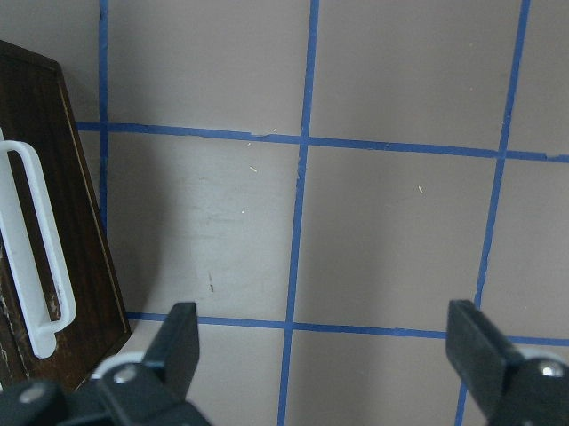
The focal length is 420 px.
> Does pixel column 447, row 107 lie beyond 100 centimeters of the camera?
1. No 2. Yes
1
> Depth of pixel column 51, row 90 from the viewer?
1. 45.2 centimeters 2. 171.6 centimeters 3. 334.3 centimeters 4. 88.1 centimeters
1
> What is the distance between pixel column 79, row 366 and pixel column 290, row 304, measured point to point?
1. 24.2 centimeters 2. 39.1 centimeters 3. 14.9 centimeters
1
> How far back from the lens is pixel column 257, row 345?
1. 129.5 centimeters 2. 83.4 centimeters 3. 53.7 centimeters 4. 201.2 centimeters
3
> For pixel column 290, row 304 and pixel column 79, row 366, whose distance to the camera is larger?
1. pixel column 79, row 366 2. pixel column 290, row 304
2
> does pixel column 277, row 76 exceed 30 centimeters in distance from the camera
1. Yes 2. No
1
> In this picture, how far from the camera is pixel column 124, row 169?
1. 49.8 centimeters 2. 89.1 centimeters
1
